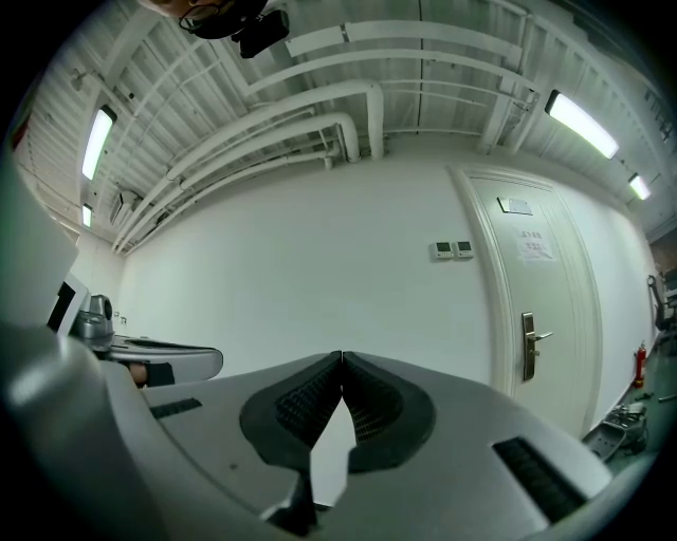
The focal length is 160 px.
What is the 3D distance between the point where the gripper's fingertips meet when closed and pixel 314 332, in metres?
0.673

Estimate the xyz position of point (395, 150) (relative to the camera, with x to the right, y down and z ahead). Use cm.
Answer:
(41.7, -92.8, 103.9)

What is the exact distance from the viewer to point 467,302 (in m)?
0.618

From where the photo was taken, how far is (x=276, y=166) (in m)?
1.044

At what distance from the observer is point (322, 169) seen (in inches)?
43.55

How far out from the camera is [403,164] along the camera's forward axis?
971 millimetres

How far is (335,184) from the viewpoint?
1.017 meters

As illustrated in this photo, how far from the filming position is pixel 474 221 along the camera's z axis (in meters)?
0.721

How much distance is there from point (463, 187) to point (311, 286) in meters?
1.104

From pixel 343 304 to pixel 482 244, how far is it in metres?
0.790

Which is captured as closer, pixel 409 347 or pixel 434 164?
pixel 409 347

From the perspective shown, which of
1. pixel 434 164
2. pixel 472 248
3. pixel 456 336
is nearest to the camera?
pixel 456 336

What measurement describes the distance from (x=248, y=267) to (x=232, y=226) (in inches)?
18.58

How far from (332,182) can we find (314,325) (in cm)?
93.1

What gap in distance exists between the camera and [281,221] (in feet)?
3.283

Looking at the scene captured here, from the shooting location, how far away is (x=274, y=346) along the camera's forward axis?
29.12 inches

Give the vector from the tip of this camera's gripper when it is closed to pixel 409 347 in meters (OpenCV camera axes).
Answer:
(0.299, 0.277, 0.508)

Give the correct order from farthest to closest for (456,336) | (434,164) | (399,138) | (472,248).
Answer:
(399,138)
(434,164)
(472,248)
(456,336)

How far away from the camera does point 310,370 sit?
7.7 centimetres

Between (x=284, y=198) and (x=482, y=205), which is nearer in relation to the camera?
(x=482, y=205)

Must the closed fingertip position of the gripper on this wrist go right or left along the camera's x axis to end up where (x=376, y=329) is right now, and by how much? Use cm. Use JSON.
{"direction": "right", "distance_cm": 15.9}

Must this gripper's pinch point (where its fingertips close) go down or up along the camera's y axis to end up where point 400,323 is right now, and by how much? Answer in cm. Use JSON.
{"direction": "down", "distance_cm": 18.3}

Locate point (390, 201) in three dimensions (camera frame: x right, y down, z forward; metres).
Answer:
(0.292, -0.406, 0.879)

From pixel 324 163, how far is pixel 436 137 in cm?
101.4

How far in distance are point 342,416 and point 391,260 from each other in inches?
31.01

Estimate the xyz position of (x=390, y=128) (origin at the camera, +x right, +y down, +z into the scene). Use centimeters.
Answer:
(37.8, -108.3, 95.6)

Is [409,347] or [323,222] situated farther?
[323,222]
